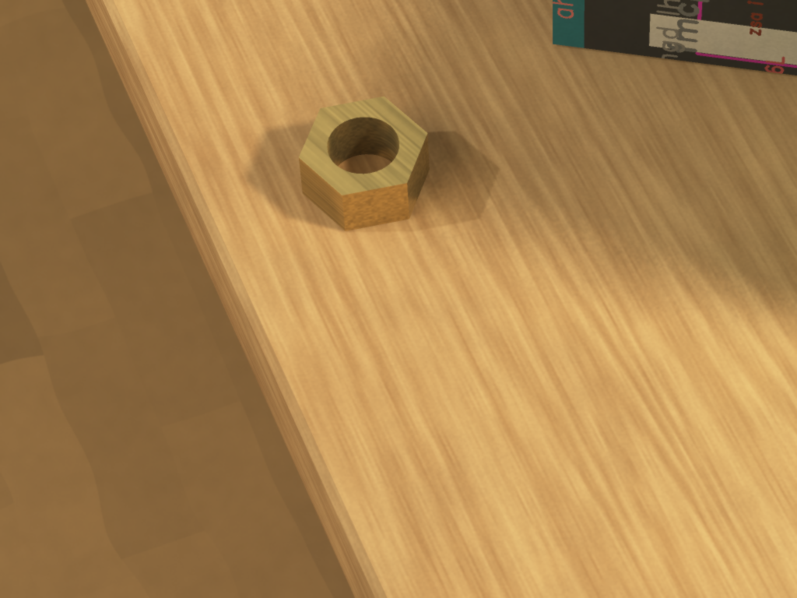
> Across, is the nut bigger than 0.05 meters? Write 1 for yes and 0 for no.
0
